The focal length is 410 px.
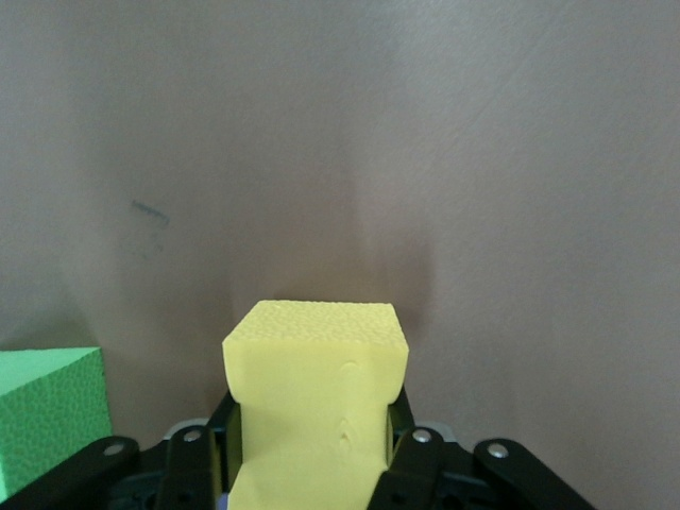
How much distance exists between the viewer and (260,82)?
18.2 centimetres

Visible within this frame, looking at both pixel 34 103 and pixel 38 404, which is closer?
pixel 38 404

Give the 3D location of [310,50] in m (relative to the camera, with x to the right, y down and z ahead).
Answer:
(-0.014, -0.091, 0.179)

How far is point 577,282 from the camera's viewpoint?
0.181 meters

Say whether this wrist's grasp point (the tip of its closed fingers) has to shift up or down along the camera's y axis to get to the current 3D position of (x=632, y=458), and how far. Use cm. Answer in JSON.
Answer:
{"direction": "down", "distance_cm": 2.8}

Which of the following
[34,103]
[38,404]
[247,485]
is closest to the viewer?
[247,485]

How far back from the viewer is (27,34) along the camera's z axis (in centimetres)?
18.8

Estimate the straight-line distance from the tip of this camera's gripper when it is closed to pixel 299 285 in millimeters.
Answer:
58

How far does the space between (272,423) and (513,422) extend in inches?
4.65

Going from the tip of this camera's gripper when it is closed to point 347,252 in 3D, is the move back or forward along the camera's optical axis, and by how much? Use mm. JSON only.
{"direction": "forward", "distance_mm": 23}

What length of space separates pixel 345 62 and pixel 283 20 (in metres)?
0.033

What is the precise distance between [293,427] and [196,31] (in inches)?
6.71

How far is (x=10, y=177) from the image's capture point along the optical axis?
19.7 cm

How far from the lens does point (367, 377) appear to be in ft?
0.428

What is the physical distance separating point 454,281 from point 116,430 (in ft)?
0.603

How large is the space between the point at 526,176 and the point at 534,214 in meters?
0.017

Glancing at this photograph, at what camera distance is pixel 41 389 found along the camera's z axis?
0.168 m

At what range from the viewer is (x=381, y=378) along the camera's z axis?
0.130 meters

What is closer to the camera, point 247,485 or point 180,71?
point 247,485

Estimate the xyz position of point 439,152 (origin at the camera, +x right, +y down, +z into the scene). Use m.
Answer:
(0.042, -0.047, 0.179)

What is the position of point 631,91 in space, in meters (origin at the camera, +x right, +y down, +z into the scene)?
(0.120, -0.070, 0.170)

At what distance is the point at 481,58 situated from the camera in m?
0.173

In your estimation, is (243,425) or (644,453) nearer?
(243,425)

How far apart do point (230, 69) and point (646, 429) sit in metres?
0.246

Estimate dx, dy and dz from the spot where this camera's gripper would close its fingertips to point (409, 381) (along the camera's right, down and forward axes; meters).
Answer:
(0.041, -0.005, 0.028)

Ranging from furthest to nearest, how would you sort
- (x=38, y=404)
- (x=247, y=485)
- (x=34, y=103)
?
(x=34, y=103) → (x=38, y=404) → (x=247, y=485)

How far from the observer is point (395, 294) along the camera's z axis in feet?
0.617
